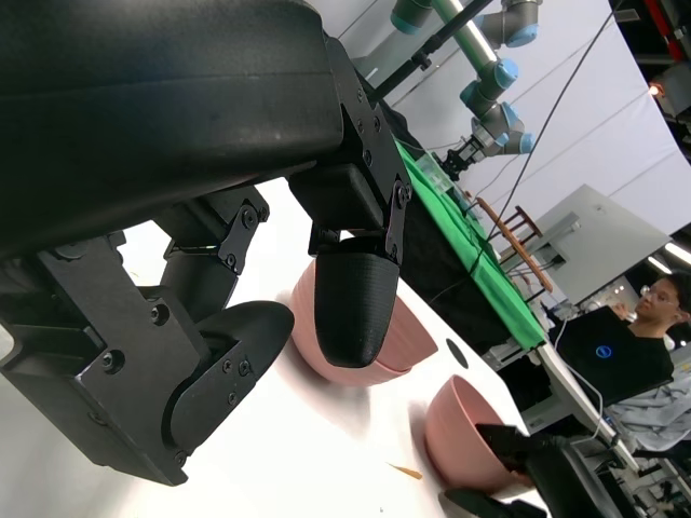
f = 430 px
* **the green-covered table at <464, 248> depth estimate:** 1.07m
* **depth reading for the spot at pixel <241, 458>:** 0.23m
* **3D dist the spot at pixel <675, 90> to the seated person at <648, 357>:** 2.95m
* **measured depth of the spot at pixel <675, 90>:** 3.39m
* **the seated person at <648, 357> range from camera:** 1.53m
